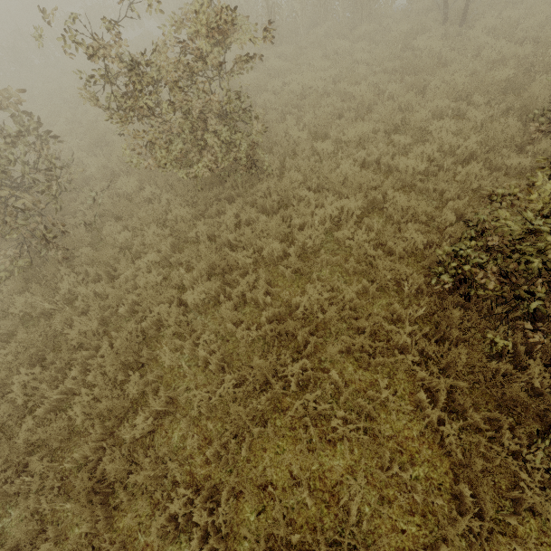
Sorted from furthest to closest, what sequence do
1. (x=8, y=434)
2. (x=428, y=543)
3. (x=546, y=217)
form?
(x=8, y=434) > (x=428, y=543) > (x=546, y=217)

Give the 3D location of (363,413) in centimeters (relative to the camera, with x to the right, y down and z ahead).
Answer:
(125, 197, 417)

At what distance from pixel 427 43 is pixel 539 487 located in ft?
36.7

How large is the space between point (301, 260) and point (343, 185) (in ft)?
6.68

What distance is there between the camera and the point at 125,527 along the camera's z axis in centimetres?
401

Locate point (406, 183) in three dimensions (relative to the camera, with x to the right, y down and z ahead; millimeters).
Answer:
(2966, -2095, 6579)

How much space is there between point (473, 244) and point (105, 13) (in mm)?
25285

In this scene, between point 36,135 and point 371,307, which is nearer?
point 371,307

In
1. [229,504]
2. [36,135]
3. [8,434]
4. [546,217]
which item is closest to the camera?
[546,217]

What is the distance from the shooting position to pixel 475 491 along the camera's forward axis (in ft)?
11.7

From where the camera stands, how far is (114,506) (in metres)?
4.20

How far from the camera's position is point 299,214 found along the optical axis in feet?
21.4

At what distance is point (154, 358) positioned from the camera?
5379 millimetres

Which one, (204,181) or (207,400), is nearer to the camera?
(207,400)

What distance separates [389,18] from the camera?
11008mm

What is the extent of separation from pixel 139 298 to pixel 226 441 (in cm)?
302

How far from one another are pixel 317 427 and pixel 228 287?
2884 millimetres

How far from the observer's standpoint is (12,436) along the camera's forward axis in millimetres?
4548

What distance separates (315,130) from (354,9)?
7254 millimetres

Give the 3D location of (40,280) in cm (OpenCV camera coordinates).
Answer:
(-521, 9, 632)

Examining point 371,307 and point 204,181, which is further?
point 204,181

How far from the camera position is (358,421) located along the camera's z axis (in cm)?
395

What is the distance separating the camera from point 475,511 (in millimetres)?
3266
